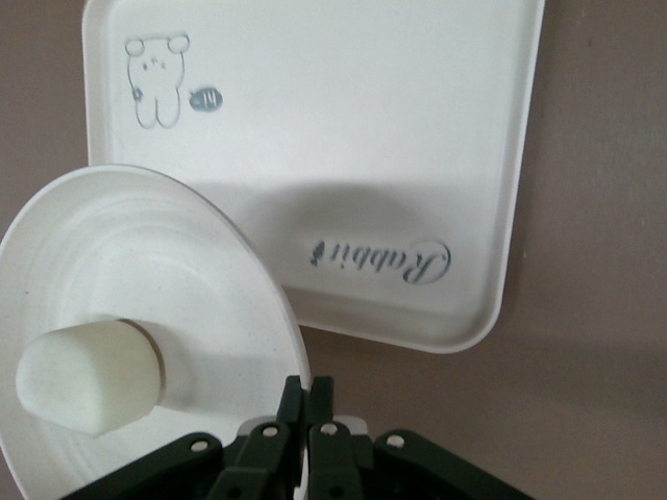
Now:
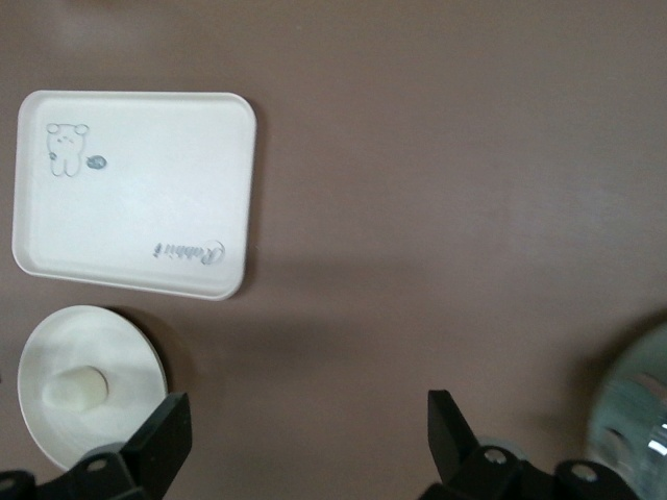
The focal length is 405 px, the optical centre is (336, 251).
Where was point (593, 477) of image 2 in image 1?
on the gripper
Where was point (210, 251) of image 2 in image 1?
[421, 260]
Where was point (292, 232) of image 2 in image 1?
[610, 228]
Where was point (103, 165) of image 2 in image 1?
[217, 103]
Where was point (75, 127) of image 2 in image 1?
[168, 41]
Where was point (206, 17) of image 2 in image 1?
out of view
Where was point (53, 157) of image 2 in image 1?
[138, 96]
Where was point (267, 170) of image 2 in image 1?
[557, 94]
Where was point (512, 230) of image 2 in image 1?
out of view
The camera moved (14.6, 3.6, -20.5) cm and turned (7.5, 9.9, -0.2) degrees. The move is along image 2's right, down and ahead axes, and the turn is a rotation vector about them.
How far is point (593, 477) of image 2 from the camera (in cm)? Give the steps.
Same point in image 1: it moves with the camera, so can't triangulate
Estimated depth ≈ 9.2 cm
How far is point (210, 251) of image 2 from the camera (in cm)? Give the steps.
Same point in image 1: (421, 260)
Lens distortion: small
Corrected for the turn = (421, 260) rotated by (-7.5, -9.9, 0.2) degrees = (350, 313)
Disparity in x = 350 - 210 = 140 px
Pixels from centre = 350 - 336 = 14 px
Depth = (focal length × move right - pixels from centre × move ahead) / disparity = (405 × 14.6 - 14 × (-20.5)) / 140 = (5913 - (-287)) / 140 = 6200 / 140 = 44.3 cm
